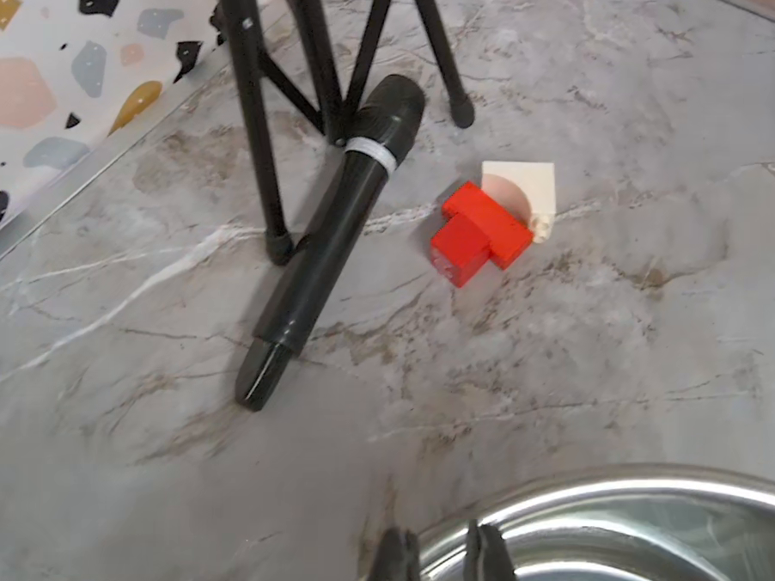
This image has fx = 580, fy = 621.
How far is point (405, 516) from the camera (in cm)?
31.5
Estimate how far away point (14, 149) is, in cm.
41.7
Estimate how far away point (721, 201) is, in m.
0.41
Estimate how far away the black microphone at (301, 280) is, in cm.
36.0
